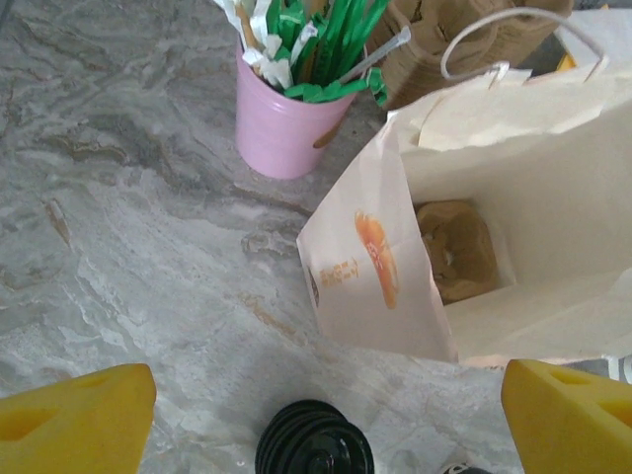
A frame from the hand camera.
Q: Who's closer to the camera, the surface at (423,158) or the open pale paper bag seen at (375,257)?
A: The open pale paper bag seen at (375,257)
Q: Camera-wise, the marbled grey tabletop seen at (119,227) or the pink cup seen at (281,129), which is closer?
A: The pink cup
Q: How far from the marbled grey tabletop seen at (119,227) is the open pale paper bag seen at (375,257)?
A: Roughly 300 millimetres
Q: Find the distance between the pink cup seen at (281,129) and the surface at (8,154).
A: Roughly 288 millimetres
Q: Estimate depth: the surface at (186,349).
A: Roughly 382 millimetres
